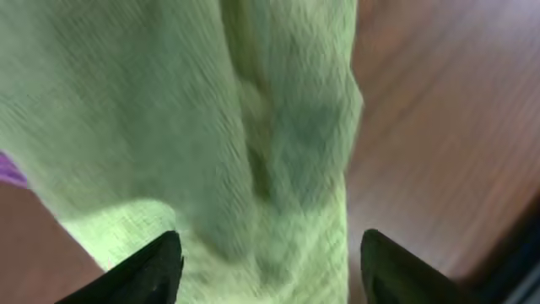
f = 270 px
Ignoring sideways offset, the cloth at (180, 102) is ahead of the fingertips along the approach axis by 19 mm.
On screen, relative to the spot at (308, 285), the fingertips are higher.
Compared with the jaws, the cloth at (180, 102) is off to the left.
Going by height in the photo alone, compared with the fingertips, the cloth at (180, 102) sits higher.
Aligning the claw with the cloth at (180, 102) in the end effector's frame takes 29 mm left and 48 mm up.
